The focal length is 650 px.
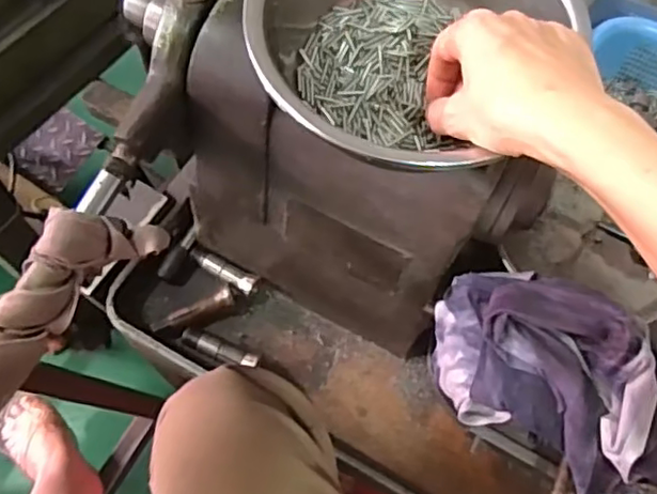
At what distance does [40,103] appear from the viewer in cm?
79.9

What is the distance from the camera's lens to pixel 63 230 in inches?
15.87

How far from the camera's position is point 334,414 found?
0.596 metres

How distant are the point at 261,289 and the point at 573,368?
1.110 ft

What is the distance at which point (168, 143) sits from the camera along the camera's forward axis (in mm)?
453

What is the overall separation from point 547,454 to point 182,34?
0.354 meters

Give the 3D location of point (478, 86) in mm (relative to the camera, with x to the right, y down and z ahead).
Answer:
(69, -75, 291)

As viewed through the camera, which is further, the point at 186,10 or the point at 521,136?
the point at 186,10

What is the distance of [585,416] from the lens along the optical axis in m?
0.359

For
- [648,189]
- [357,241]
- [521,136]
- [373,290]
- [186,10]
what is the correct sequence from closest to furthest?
[648,189] < [521,136] < [186,10] < [357,241] < [373,290]

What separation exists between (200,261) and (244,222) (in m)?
0.112

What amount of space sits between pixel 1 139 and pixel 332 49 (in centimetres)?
57.6

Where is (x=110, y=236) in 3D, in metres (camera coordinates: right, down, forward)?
(-0.133, -0.008, 0.413)

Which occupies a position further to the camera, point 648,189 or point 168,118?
point 168,118

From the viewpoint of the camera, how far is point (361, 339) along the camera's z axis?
62.2 centimetres

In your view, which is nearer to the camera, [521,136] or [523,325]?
[521,136]

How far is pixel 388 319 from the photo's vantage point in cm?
55.7

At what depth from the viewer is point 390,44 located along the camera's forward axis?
0.388 m

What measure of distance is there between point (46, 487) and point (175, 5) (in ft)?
2.386

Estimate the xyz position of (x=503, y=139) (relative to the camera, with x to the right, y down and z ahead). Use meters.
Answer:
(0.079, -0.048, 0.283)

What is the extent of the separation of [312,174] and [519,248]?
6.40 inches

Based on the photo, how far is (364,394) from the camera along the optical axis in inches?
23.97

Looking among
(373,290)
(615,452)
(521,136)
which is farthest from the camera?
(373,290)
